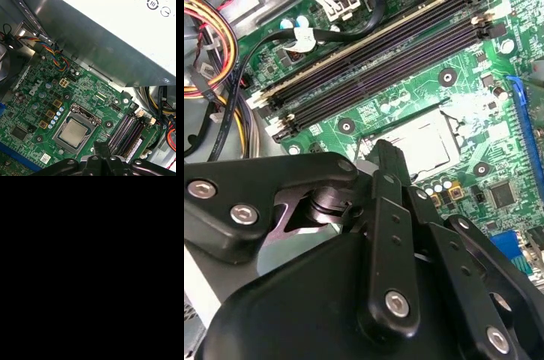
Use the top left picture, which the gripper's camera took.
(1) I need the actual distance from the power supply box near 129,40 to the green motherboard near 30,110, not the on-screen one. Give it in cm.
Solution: approximately 18.7 centimetres
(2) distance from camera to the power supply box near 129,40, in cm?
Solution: approximately 7.8 centimetres
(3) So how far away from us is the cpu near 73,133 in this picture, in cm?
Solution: approximately 21.3 centimetres
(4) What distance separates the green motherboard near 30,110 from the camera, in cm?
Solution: approximately 21.8 centimetres
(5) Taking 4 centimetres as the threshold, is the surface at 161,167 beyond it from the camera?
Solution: yes
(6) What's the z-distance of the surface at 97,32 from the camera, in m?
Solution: approximately 0.089 metres
